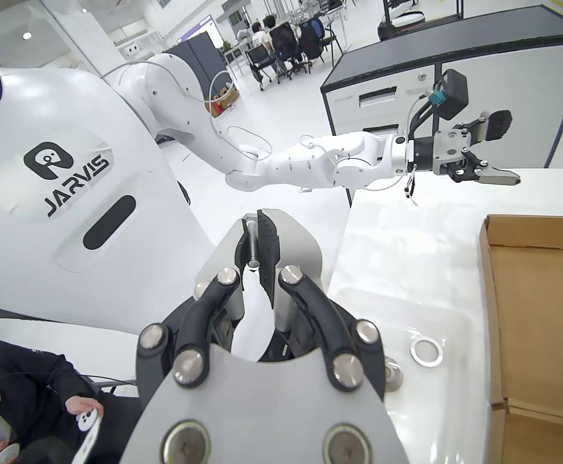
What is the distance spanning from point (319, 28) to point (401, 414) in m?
3.90

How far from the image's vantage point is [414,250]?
0.46 m

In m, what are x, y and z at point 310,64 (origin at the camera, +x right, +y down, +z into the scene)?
(0.706, -2.699, 3.438)

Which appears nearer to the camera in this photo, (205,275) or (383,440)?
(383,440)

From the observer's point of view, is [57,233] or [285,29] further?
[285,29]

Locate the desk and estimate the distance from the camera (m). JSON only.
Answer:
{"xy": [396, 229], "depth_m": 0.513}

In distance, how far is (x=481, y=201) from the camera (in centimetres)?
44.8

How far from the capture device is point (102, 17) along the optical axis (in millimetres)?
4222

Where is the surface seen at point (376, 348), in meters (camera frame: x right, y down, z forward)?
(0.035, 0.040, 0.065)

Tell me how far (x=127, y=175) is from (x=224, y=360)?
0.24 metres

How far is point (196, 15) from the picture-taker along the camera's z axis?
506.6 cm

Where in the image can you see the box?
(528, 285)

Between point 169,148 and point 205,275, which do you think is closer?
point 205,275

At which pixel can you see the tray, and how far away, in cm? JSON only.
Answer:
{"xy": [444, 313], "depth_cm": 36.0}

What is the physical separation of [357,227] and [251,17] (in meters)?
7.21

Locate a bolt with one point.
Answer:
(253, 246)

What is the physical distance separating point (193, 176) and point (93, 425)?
3.11 m

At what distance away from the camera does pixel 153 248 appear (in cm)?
27.8

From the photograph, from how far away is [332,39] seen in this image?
297.3cm

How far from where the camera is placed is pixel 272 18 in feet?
11.31

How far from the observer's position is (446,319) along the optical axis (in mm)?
352
